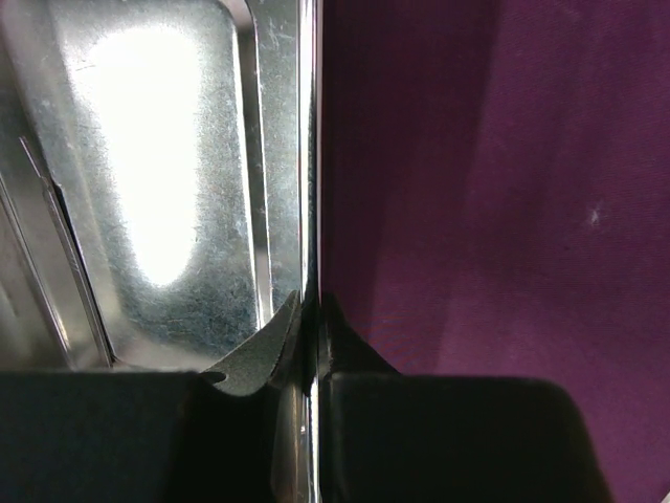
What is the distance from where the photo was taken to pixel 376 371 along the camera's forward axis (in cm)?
8.0

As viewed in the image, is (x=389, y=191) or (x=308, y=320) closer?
(x=308, y=320)

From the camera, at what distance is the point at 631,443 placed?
0.144 m

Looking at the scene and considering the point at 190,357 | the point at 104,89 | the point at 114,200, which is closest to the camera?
the point at 104,89

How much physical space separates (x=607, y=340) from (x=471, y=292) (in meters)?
0.045

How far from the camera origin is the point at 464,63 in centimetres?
12.0

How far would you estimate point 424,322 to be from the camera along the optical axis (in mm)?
170

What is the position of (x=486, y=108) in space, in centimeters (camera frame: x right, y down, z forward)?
(4.7, -4.2, 12.2)

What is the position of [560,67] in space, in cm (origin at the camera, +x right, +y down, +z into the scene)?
(6.1, -4.9, 10.8)

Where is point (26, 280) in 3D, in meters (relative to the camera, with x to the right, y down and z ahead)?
(-0.139, 0.014, 0.183)

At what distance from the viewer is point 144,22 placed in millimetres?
135

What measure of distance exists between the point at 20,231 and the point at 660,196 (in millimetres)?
235

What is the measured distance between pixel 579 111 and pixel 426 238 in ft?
0.206

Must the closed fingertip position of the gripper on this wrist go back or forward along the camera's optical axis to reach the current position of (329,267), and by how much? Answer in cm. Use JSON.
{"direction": "forward", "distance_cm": 2.5}

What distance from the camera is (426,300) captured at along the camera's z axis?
0.539 feet

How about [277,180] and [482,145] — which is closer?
[482,145]

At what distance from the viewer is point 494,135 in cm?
12.4

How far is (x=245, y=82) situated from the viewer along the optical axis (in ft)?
0.445

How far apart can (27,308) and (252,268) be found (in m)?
0.109

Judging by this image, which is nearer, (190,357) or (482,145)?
(482,145)

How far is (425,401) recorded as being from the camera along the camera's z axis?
3.2 centimetres

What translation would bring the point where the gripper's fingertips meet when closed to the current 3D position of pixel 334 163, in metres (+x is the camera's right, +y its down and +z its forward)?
(0.007, -0.051, 0.004)

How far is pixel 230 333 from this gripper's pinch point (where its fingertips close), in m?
0.063

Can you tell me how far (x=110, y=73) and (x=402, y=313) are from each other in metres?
0.145

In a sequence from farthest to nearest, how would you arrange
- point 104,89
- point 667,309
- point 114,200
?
point 114,200, point 104,89, point 667,309

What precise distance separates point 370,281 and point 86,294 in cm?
13.9

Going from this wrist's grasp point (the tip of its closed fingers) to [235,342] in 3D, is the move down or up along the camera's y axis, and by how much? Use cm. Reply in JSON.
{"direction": "down", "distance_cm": 2.5}
